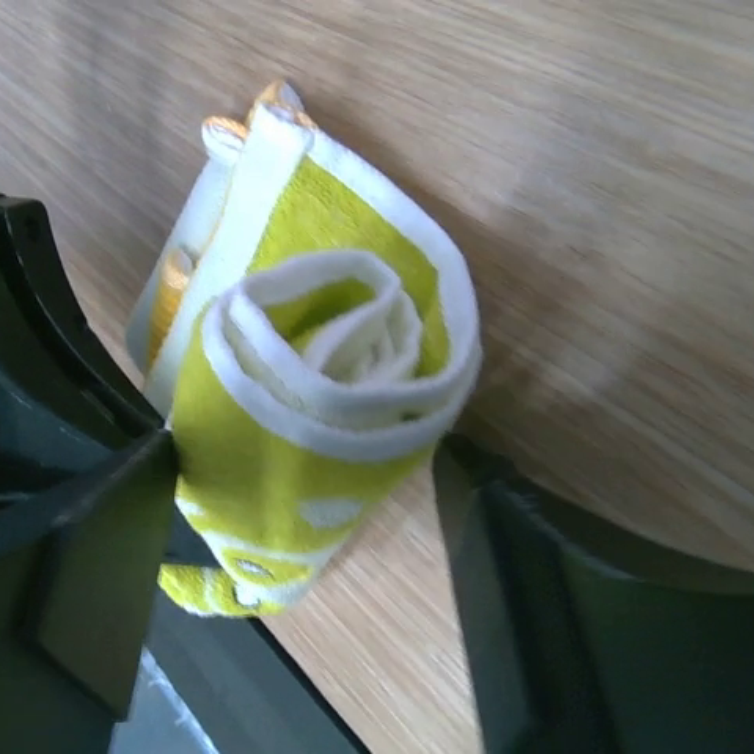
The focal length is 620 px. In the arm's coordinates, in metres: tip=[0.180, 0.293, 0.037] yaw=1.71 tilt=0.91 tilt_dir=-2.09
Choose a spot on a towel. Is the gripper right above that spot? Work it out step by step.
Towel: pixel (303, 330)
Going straight down, the gripper lands at: (373, 419)
Error right in the picture ≈ 0.009 m (measured in the arm's xy plane; from this camera angle, the point appears left of the landing spot)
Error up in the picture ≈ 0.034 m
Picture right, in the arm's axes = (cos(yaw), sin(yaw)) = (cos(1.71), sin(1.71)) = (-0.139, 0.990)
Picture up, in the arm's axes = (-sin(yaw), cos(yaw)) = (-0.990, -0.139)
Move = error right × picture right + error up × picture up = 0.009 × (-0.139, 0.990) + 0.034 × (-0.990, -0.139) = (-0.035, 0.004) m
Goal = tip + move = (0.180, 0.293) + (-0.035, 0.004) = (0.145, 0.297) m
Length of the move = √((-0.035)² + 0.004²) = 0.035 m
Lined up (within 0.02 m)? 0.035 ≥ 0.02, so no
